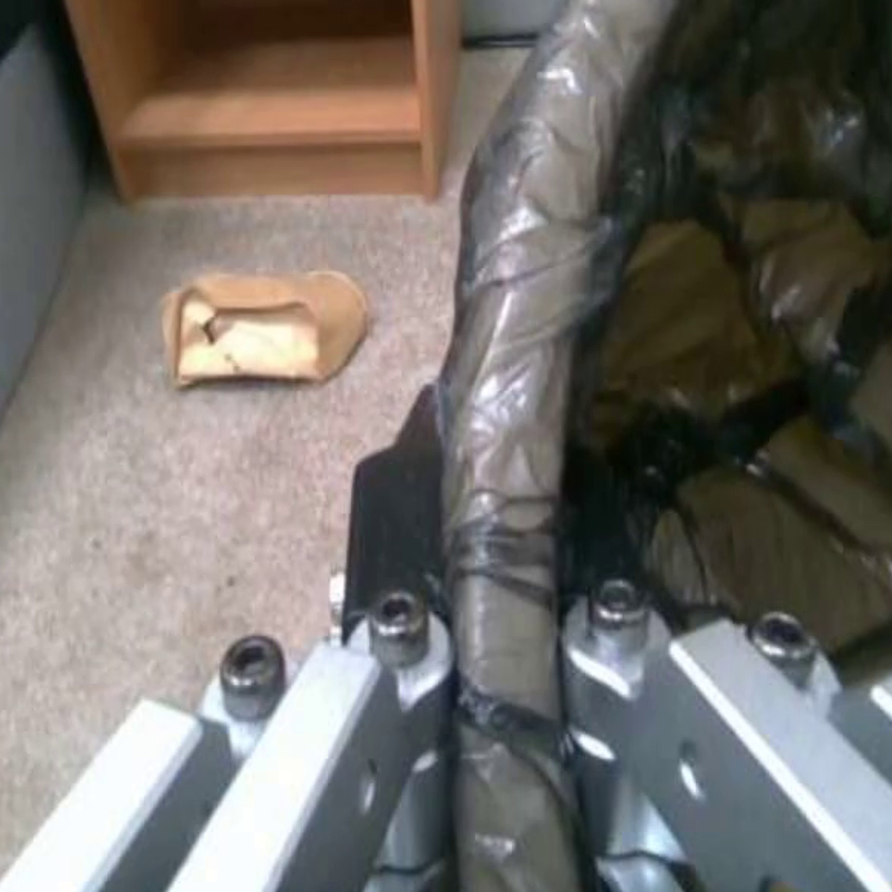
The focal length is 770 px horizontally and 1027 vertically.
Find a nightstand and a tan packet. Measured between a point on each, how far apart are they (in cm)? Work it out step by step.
Nightstand: at (281, 112), depth ≈ 94.4 cm
Tan packet: at (264, 328), depth ≈ 73.7 cm
Difference in the image plane ≈ 21.9 cm
Depth difference = 94.4 - 73.7 = 20.7 cm
Straight-line distance = √(difference in the image plane² + depth difference²) = √(21.9² + 20.7²) = 30.1 cm
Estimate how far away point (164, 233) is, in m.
0.917
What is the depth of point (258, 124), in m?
0.933
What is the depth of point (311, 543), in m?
0.631
